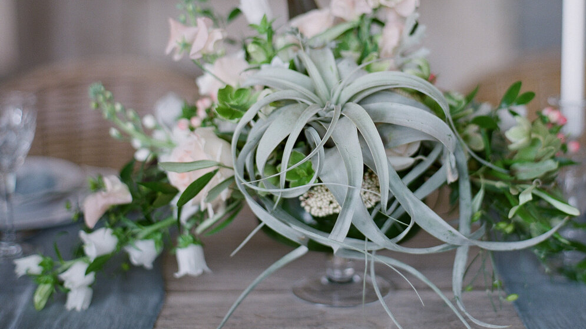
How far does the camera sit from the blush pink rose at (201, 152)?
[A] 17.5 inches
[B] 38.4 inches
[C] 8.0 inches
B
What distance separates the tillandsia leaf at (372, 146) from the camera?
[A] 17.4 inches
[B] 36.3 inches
B
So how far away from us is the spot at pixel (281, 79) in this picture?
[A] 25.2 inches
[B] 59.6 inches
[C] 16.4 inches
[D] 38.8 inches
D
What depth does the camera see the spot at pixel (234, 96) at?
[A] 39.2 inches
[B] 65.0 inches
A
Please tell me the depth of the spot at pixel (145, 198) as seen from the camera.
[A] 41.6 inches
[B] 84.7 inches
A
